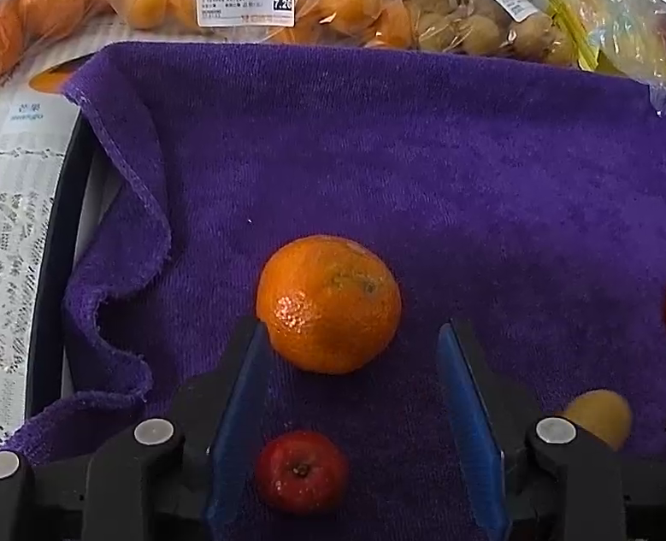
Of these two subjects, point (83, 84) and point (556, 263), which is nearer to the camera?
point (83, 84)

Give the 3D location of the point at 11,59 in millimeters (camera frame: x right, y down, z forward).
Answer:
(-168, -102, 219)

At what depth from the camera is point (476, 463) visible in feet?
0.281

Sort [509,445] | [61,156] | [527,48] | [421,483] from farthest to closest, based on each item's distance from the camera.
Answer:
[527,48] > [61,156] > [421,483] > [509,445]

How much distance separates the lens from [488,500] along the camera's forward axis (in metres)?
0.078

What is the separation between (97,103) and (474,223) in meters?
0.155

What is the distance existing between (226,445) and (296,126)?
16.8 cm

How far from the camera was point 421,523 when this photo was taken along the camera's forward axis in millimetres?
138

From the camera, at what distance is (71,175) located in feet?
0.512

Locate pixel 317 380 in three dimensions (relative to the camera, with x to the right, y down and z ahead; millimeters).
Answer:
(-5, 34, 161)

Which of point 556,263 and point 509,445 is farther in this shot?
point 556,263

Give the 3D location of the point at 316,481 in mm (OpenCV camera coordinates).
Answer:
(-4, 53, 125)

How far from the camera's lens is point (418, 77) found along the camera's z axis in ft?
0.736

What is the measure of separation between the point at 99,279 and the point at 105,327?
16 millimetres

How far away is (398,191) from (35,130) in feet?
0.534

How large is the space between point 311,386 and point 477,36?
0.708ft

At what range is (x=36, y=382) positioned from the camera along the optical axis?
11.4cm

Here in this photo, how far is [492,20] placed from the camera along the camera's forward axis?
10.49 inches

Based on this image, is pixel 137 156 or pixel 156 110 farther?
pixel 156 110

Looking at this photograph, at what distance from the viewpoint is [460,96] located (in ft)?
0.769

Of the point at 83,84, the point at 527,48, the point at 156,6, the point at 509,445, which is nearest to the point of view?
the point at 509,445

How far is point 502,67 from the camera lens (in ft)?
0.751

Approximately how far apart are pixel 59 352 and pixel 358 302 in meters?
0.084
